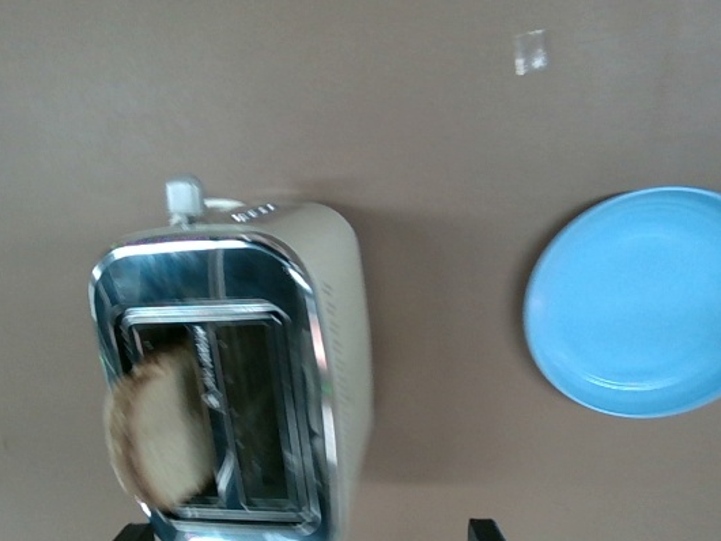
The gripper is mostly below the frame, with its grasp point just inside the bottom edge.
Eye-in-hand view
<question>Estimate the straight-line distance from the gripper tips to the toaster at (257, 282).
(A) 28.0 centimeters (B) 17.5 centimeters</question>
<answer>B</answer>
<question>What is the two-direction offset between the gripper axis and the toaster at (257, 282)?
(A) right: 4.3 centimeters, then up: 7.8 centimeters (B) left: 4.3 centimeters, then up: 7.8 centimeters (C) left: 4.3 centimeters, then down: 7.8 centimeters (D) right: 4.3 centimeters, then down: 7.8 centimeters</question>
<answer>B</answer>
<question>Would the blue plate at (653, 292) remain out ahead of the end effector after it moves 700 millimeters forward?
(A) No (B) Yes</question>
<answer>A</answer>
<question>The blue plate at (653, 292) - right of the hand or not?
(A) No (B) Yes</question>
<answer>B</answer>
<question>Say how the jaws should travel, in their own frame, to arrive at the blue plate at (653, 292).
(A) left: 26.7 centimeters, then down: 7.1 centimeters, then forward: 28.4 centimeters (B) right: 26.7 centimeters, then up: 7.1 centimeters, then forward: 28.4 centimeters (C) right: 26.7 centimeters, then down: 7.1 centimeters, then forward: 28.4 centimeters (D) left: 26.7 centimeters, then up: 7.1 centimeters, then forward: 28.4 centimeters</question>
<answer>B</answer>
